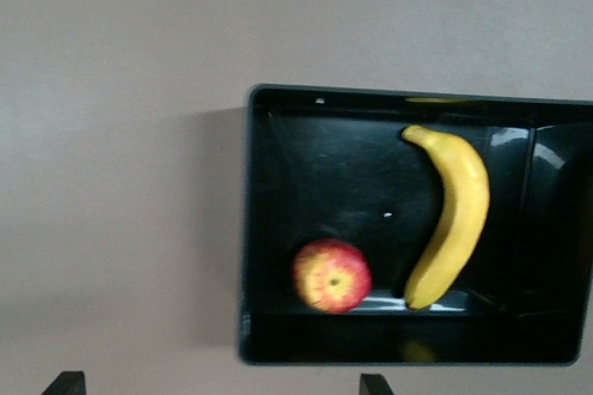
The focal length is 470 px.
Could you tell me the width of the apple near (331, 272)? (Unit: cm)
Something like 7.4 cm.
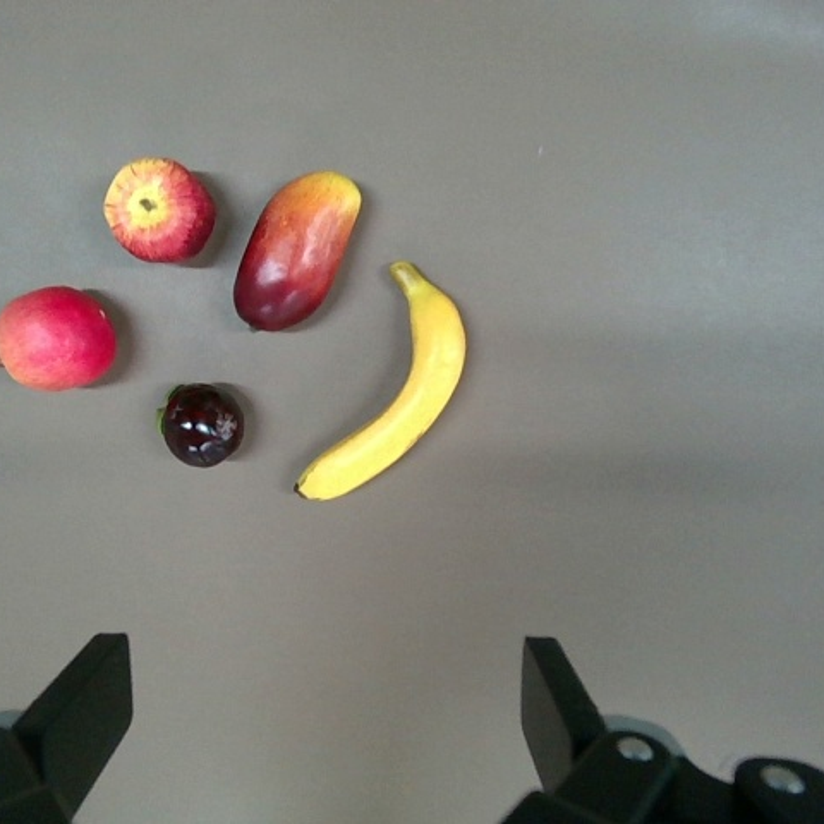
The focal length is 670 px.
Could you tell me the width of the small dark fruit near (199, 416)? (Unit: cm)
Something like 5.9 cm.
